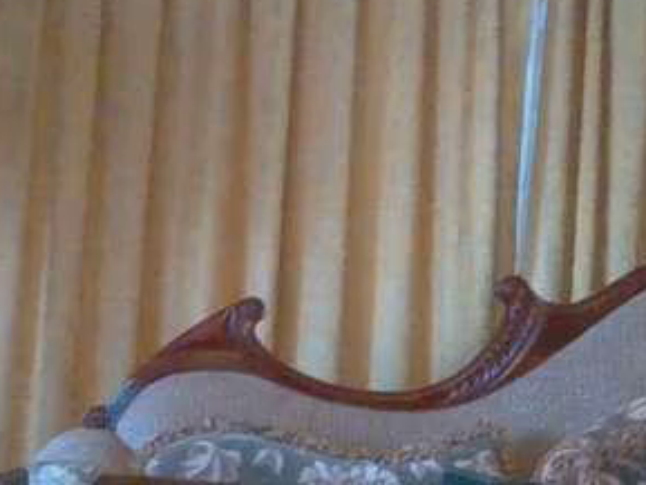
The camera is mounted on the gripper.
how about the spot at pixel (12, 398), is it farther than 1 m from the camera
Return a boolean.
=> True
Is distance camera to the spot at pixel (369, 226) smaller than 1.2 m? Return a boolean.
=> False
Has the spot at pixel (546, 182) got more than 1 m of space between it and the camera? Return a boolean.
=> True
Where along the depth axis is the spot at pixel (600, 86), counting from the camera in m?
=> Somewhere near 2.50 m.
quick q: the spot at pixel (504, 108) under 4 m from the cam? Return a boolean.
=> True
